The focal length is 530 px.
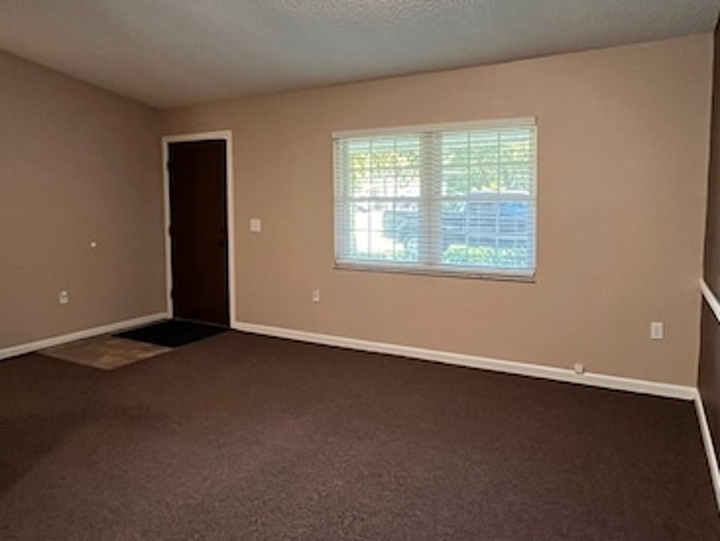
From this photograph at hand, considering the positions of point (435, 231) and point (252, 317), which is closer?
point (435, 231)

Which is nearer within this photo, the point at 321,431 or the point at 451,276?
the point at 321,431

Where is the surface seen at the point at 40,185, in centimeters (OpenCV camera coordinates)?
(-285, -77, 478)

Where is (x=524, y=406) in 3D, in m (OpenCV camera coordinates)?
(1.06, 0.86, 3.45)

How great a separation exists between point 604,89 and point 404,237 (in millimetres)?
1877

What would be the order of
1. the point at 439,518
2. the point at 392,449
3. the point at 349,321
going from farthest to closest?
the point at 349,321 → the point at 392,449 → the point at 439,518

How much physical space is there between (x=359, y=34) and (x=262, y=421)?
8.32 ft

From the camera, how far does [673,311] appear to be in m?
3.48

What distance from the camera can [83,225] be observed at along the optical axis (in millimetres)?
5182

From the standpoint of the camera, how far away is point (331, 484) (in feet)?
8.41

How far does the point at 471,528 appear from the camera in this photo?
7.30ft

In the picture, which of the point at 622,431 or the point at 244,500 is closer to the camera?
the point at 244,500

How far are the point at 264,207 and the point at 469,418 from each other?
2.92 metres

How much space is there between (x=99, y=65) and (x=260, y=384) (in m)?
3.06

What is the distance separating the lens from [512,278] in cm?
398

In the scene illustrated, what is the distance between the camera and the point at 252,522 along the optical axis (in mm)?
2277

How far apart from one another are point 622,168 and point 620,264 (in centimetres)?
65

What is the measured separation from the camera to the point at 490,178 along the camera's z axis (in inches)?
157

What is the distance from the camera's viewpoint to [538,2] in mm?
2827

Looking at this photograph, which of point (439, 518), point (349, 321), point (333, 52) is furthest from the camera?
point (349, 321)

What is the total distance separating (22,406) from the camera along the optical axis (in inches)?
141

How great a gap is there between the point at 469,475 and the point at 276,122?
3601 millimetres

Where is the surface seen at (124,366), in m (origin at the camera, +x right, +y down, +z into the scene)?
(-1.88, 0.76, 4.38)
